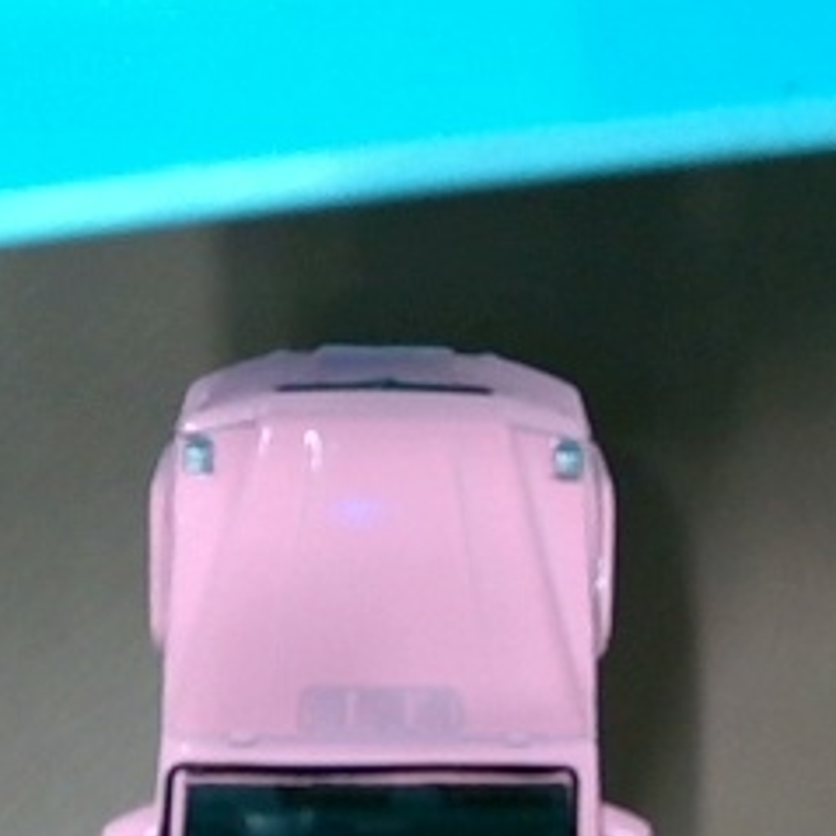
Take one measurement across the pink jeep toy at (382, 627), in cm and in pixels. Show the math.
Real size ≈ 5.1 cm
Endpoints: (154, 633), (605, 623)
Size in pixels = √((605 − 154)² + (633 − 623)²) = 451 px
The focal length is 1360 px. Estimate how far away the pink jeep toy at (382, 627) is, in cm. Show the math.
Depth = focal length × real size / size in pixels = 1360 × 5.1 / 451 = 15.4 cm
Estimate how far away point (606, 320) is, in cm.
21.2
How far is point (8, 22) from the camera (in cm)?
20.9
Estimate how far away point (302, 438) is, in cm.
15.6
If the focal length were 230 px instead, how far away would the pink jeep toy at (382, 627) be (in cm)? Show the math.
Depth = focal length × real size / size in pixels = 230 × 5.1 / 451 = 2.6 cm
